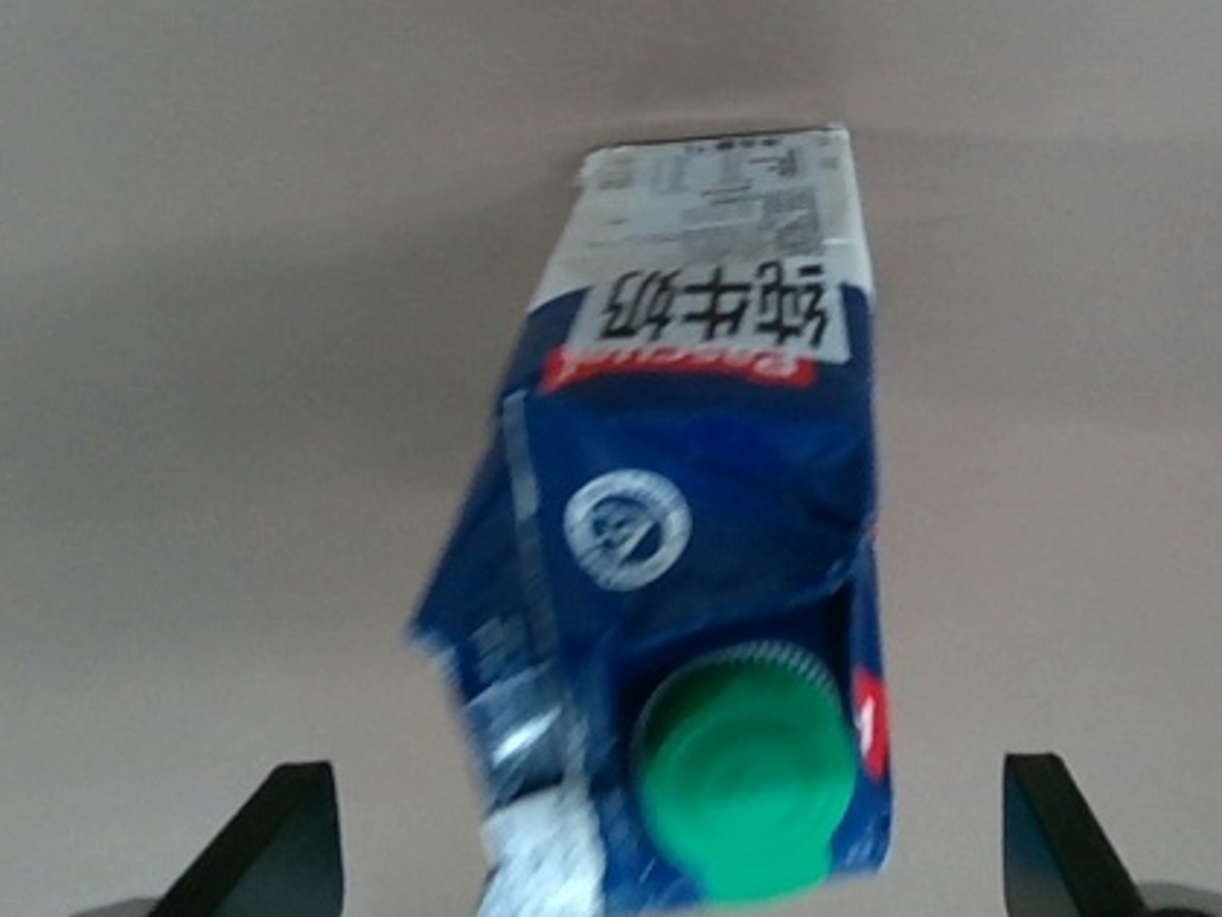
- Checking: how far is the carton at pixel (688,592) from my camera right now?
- 6.4 inches
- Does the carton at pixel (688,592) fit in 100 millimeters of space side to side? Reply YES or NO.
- YES
